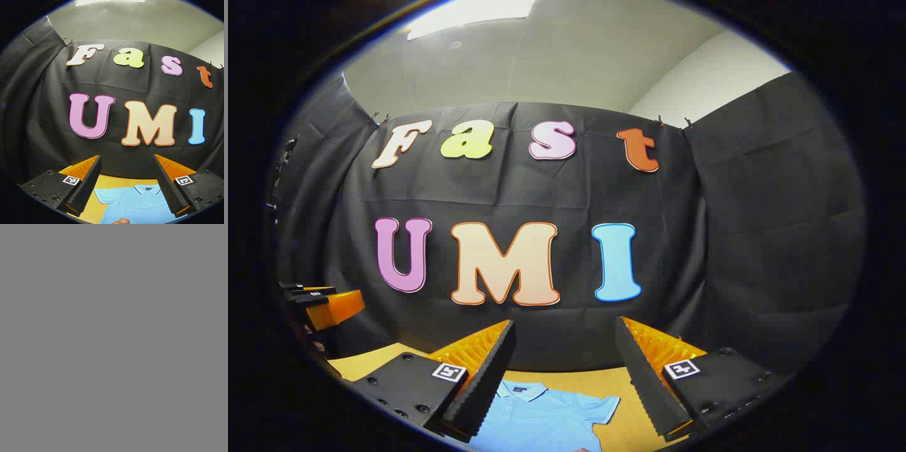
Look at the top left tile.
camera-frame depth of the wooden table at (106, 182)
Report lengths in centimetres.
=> 50.0 centimetres
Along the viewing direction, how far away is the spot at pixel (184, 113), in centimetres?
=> 52.2 centimetres
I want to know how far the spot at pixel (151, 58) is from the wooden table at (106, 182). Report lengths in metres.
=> 1.137 metres
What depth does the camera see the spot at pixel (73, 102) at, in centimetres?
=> 64.5 centimetres
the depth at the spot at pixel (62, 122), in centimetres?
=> 64.0 centimetres
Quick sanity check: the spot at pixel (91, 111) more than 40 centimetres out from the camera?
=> yes
